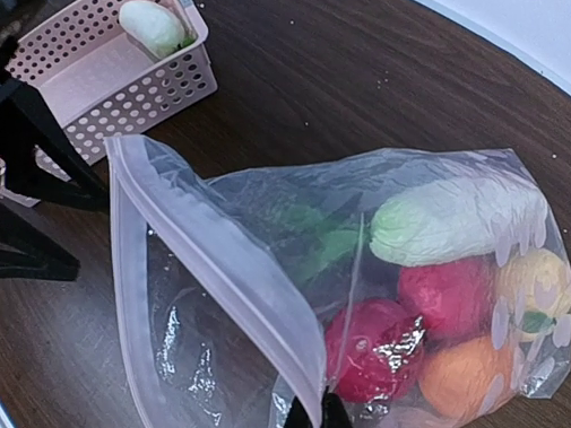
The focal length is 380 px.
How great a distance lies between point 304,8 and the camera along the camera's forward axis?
0.435 m

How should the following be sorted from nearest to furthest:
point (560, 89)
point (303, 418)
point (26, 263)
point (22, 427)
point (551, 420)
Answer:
point (303, 418), point (26, 263), point (551, 420), point (22, 427), point (560, 89)

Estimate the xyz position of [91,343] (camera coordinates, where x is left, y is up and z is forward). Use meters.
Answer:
(0.192, -0.126, 0.330)

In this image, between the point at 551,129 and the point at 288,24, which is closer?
the point at 551,129

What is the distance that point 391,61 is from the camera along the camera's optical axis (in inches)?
15.32

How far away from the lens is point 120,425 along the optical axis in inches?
11.80

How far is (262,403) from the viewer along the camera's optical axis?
0.286m

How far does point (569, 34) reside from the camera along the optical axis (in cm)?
31.6

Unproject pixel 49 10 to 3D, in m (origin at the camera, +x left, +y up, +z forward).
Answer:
(0.436, 0.360, 0.537)

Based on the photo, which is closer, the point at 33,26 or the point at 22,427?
the point at 22,427

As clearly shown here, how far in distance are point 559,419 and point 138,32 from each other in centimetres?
59.7

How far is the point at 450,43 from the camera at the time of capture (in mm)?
389

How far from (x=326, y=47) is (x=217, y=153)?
0.173 metres

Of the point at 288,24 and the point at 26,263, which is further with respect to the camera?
the point at 288,24

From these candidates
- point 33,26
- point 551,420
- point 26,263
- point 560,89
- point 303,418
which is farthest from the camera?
point 33,26

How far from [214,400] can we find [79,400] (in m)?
0.148

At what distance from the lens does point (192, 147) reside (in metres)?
0.384

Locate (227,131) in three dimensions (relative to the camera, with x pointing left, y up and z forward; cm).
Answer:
(6.0, 8.4, 38.5)

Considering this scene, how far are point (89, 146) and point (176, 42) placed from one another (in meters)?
0.149

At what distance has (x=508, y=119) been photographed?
34.7 cm

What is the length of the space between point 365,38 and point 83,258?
393mm

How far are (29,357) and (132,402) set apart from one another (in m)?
0.138

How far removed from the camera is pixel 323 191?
1.034 ft
